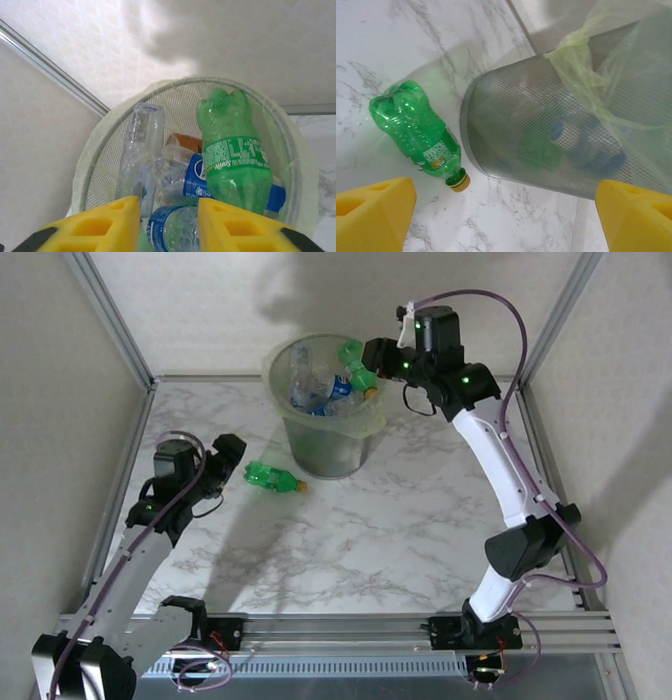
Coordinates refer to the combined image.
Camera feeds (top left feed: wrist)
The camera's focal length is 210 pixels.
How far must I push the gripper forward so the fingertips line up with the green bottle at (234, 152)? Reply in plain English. 0.090 metres in the pointing direction.
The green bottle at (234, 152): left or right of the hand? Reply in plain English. Right, I think.
